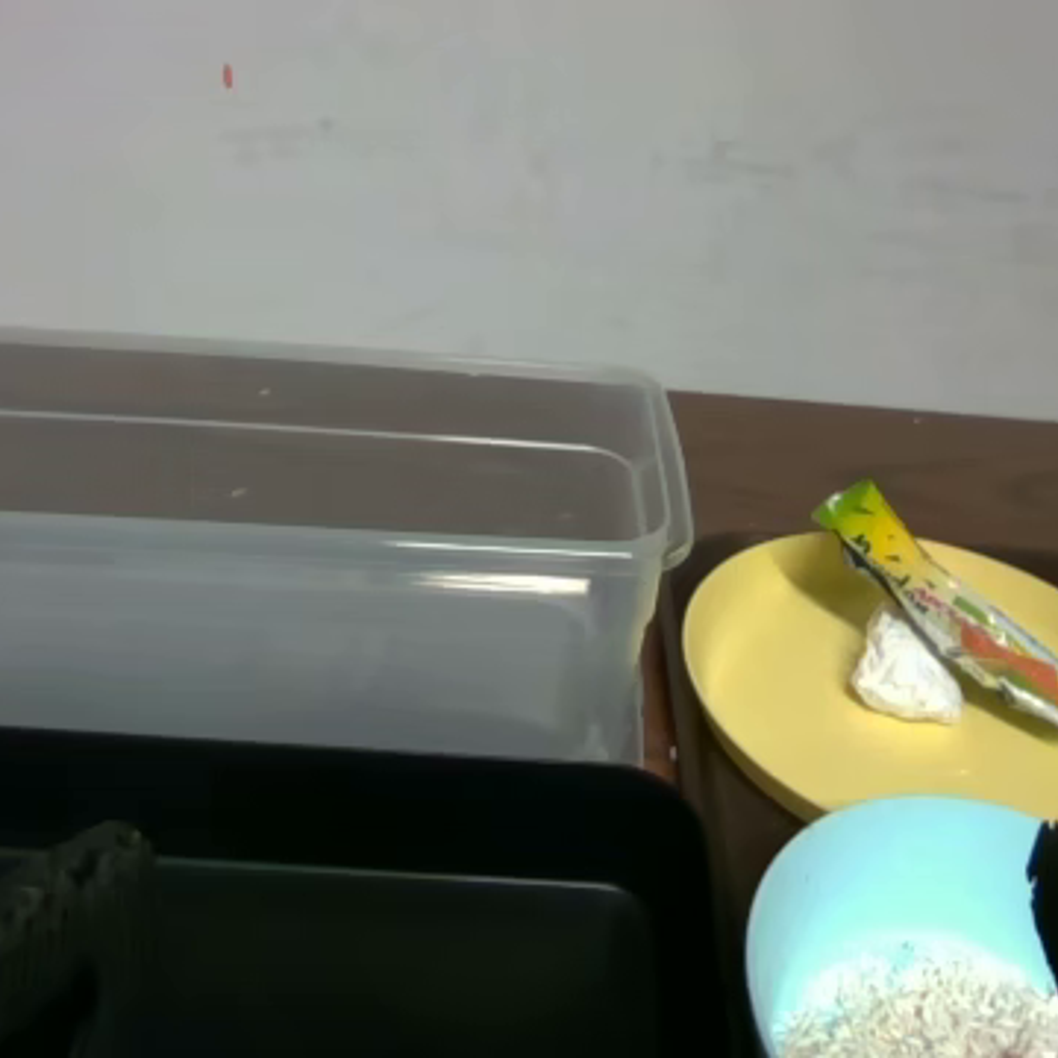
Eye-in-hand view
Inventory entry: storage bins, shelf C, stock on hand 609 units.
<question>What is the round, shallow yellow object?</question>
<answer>A plate.</answer>
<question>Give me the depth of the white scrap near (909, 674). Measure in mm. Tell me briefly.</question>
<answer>Approximately 354mm.</answer>
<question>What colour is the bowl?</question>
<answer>The bowl is light blue.</answer>
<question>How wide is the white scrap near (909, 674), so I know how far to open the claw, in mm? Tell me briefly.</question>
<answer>About 39mm, judging by the image.</answer>
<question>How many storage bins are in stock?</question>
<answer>609 units</answer>
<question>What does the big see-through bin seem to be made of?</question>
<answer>It seems to be made of clear plastic.</answer>
